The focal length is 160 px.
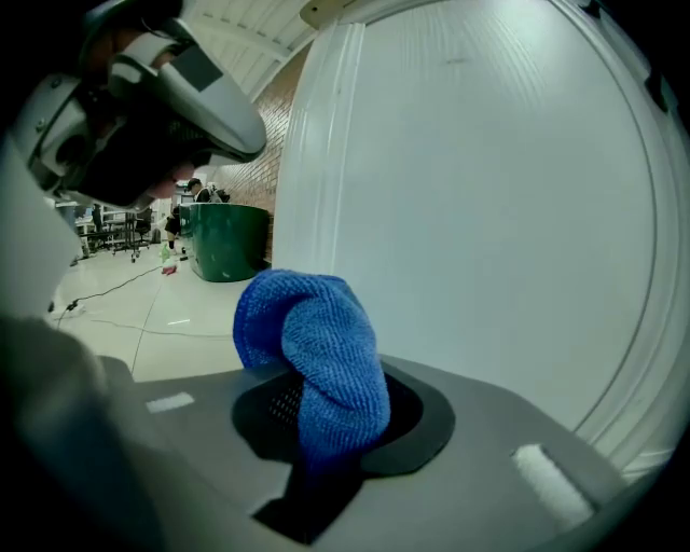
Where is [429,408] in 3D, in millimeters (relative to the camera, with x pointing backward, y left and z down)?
(-49, -33, 53)

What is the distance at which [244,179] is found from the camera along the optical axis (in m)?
1.653

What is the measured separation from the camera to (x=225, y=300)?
0.732 m

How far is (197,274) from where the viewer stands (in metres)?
1.033

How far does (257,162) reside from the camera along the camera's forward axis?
1.370 m

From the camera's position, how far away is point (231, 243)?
93.6 centimetres

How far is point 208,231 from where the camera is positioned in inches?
32.81

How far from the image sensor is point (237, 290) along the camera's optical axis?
0.895 m

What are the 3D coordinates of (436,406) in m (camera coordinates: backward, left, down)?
(-0.049, -0.036, 0.053)

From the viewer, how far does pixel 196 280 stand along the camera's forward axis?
948 mm

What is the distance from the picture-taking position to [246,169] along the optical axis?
1.603m
